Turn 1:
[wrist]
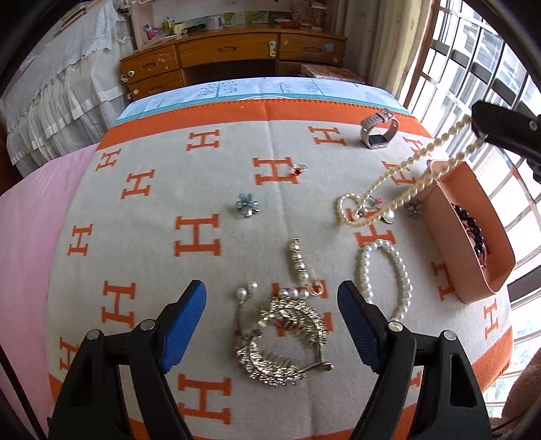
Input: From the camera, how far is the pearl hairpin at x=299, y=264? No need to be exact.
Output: 172 mm
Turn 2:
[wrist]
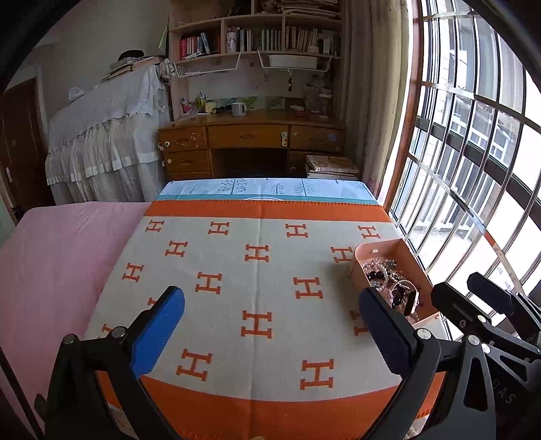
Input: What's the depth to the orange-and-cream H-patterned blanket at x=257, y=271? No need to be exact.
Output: 371 mm
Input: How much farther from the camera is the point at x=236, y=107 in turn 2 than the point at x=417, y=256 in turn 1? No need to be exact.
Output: 966 mm
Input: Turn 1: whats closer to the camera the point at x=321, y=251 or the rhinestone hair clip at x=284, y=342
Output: the rhinestone hair clip at x=284, y=342
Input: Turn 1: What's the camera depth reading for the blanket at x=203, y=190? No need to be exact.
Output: 215 mm
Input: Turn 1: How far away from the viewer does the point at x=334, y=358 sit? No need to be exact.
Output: 137 mm
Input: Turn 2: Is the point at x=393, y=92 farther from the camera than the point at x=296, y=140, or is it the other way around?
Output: the point at x=296, y=140
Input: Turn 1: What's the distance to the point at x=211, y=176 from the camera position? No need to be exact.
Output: 225 mm
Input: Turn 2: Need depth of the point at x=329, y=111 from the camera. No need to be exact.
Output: 1210 mm
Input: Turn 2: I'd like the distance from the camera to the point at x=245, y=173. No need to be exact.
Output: 1538 mm
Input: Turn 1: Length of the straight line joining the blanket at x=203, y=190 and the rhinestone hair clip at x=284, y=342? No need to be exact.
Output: 170 mm
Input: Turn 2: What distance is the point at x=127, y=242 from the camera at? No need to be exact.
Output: 421 mm
